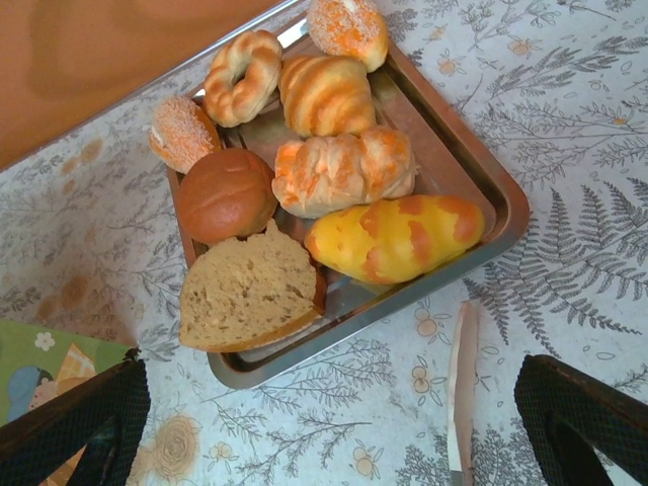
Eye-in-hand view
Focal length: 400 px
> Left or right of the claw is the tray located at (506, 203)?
right
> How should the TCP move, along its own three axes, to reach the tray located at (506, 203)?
11.8 cm right, 2.0 cm down, 17.6 cm forward
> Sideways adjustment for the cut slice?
5.7 cm left
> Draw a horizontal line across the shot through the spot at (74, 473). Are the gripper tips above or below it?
above
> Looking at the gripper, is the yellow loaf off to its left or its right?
right
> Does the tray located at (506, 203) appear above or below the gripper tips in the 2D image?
above
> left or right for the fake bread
right
